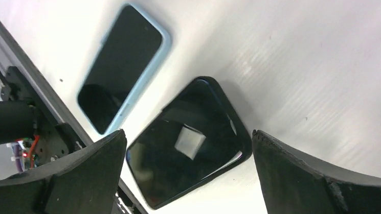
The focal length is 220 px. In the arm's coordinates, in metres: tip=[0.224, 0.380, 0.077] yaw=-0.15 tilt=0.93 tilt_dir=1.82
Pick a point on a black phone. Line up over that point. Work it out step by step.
Black phone: at (174, 165)
Spot straight below the gripper: (214, 125)
Offset right in the image ≈ -0.043 m
Offset up in the image ≈ -0.043 m
Image right, in the arm's axes = (cos(yaw), sin(yaw)) = (cos(-0.15), sin(-0.15)) = (0.989, -0.149)
Image up, in the arm's axes = (-sin(yaw), cos(yaw)) = (0.149, 0.989)
Move = offset right · image right + offset up · image up = -0.043 · (0.989, -0.149) + (-0.043) · (0.149, 0.989) = (-0.049, -0.036) m
Goal = tip + move = (0.224, 0.380) + (-0.049, -0.036) = (0.175, 0.344) m
Distance to move = √((-0.049)² + (-0.036)²) = 0.061 m
Lined up before the move (within 0.02 m)? 0.061 ≥ 0.02, so no
